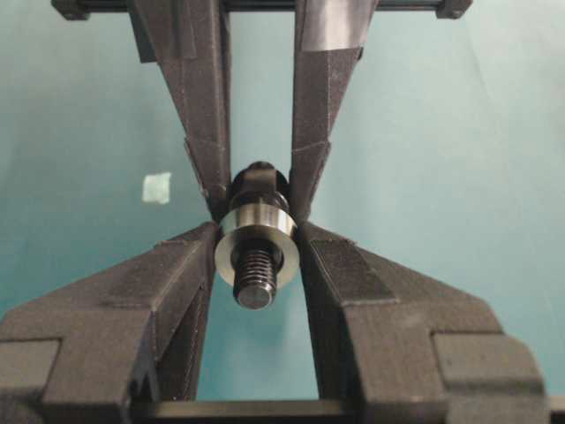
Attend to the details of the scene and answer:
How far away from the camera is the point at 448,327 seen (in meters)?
0.078

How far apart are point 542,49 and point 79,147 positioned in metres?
0.284

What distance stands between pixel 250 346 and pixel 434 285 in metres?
0.139

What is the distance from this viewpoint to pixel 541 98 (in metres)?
0.325

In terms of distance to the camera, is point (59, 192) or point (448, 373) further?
point (59, 192)

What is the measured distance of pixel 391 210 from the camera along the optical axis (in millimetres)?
265

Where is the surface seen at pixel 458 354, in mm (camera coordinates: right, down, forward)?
(24, 19, 73)

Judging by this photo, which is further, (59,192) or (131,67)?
(131,67)

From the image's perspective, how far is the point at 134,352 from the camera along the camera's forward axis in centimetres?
7.4

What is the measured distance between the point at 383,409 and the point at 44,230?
7.76 inches

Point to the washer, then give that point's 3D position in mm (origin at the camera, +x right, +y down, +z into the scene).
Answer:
(256,234), at (-4, 7, 151)

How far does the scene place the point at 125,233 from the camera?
9.28 inches

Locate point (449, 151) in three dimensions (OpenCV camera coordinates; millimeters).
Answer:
(92, -29, 290)

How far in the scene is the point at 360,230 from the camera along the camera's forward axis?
0.256 meters

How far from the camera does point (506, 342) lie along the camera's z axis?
0.244 ft

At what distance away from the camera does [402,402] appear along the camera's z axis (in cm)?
6.6

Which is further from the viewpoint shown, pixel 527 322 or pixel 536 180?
pixel 536 180

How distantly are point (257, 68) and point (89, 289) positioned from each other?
21.9 cm
